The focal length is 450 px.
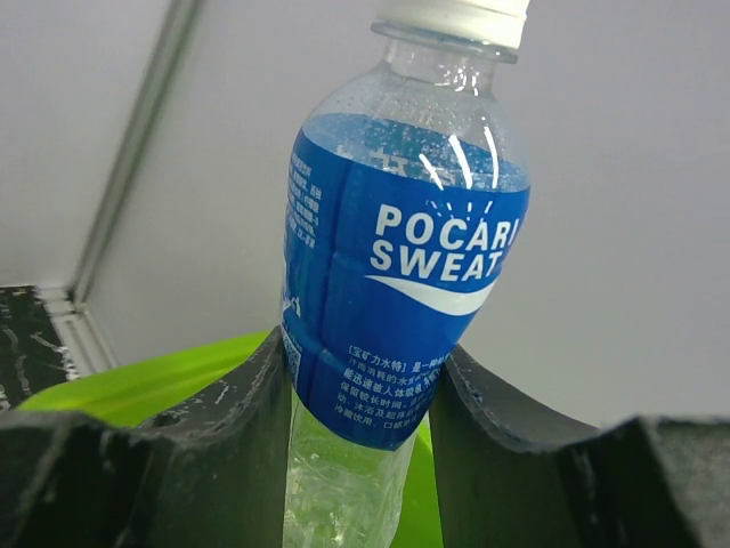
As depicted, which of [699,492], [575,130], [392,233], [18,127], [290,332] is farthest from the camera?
[18,127]

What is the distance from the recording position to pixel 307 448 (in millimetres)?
130

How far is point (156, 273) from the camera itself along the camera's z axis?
0.65 m

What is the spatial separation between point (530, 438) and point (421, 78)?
0.07 m

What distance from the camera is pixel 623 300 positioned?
0.34m

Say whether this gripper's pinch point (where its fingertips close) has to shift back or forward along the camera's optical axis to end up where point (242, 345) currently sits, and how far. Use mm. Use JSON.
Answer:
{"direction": "forward", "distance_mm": 216}

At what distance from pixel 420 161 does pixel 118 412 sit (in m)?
0.28

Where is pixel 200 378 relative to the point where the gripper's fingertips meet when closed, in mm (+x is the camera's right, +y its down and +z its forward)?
(-124, 55, 182)

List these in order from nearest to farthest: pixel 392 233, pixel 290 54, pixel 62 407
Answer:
pixel 392 233, pixel 62 407, pixel 290 54

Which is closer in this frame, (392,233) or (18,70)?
(392,233)

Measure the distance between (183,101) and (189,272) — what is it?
0.22 m

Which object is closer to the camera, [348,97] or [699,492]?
[699,492]

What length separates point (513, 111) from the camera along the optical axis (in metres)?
0.37

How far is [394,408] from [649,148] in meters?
0.31

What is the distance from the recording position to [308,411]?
0.12m

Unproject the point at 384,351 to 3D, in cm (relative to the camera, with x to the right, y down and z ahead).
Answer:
(0.3, 1.6, 10.0)

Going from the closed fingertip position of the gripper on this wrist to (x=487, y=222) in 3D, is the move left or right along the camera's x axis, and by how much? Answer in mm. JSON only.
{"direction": "right", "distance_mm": 25}

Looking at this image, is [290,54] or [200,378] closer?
[200,378]

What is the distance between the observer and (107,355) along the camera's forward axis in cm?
70.5

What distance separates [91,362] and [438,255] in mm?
749

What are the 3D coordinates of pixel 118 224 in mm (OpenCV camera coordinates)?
(-392, -85, 692)

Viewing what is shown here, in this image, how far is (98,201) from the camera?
0.68 m

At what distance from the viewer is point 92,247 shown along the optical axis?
0.72 m

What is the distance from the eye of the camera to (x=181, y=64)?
0.57 meters

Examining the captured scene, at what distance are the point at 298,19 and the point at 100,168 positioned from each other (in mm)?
374

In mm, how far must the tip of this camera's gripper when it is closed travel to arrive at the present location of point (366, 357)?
47

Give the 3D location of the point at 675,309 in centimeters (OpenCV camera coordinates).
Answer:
(22.2, 2.3, 32.1)
